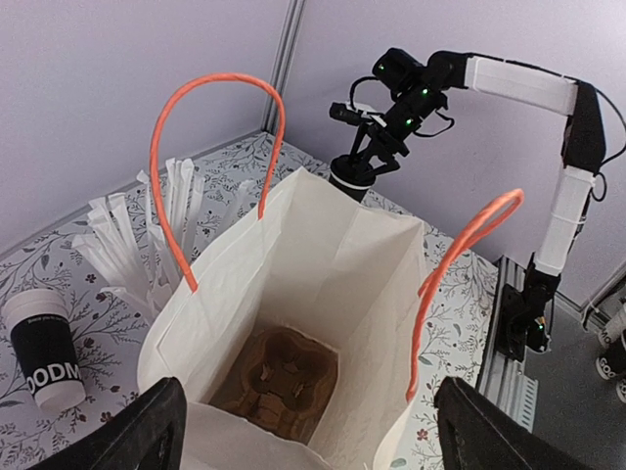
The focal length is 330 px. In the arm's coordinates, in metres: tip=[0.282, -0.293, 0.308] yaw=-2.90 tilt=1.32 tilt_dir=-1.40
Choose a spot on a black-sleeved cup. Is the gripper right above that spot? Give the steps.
Black-sleeved cup: at (35, 315)
Going straight down, the gripper lands at: (279, 436)
Offset right in the picture ≈ -0.254 m
Offset up in the picture ≈ 0.109 m
Picture right, in the arm's axes = (cos(yaw), sin(yaw)) = (cos(-2.90), sin(-2.90)) = (-0.971, -0.239)
Picture up, in the arm's axes = (-sin(yaw), cos(yaw)) = (0.239, -0.971)
Move = offset right × picture right + offset up × picture up = -0.254 × (-0.971, -0.239) + 0.109 × (0.239, -0.971) = (0.273, -0.045) m
Target = tip + move = (0.282, -0.293) + (0.273, -0.045) = (0.555, -0.338) m
Length of the move = √(0.273² + (-0.045)²) = 0.277 m
Lined up (within 0.02 m)? 0.277 ≥ 0.02, so no
